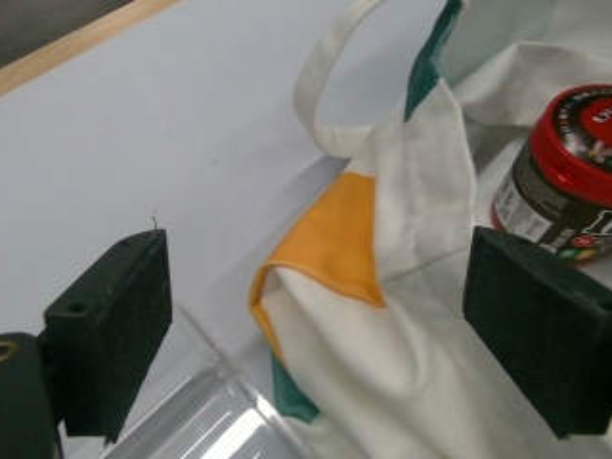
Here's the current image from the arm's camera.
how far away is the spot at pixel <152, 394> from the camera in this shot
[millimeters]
202 millimeters
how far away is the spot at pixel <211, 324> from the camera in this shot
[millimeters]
222 millimeters
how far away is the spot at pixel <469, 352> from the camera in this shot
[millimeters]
148 millimeters
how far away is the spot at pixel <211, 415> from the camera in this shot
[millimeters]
196 millimeters
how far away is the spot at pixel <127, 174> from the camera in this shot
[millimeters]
283 millimeters
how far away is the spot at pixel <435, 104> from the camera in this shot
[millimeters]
168 millimeters
